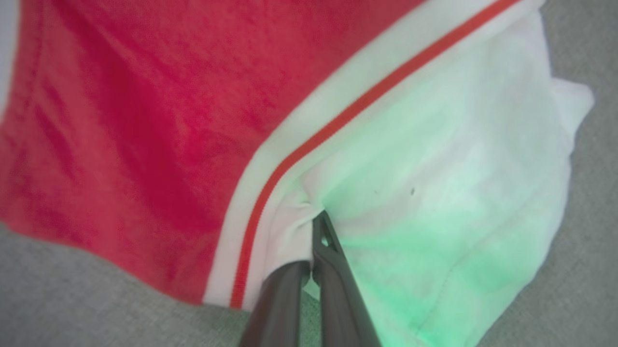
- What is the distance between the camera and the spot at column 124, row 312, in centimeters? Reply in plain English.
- The estimated depth of the spot at column 124, row 312 from the camera is 7.7 centimeters.
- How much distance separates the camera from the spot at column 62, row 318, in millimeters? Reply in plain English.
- The camera is separated from the spot at column 62, row 318 by 74 millimeters.
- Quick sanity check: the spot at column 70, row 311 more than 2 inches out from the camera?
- Yes.
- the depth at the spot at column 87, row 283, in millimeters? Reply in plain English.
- Along the camera's viewing axis, the spot at column 87, row 283 is 75 millimeters out.
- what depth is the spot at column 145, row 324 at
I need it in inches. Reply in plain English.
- The spot at column 145, row 324 lies at roughly 3.1 inches from the camera.
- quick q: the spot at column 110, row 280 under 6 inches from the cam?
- Yes.
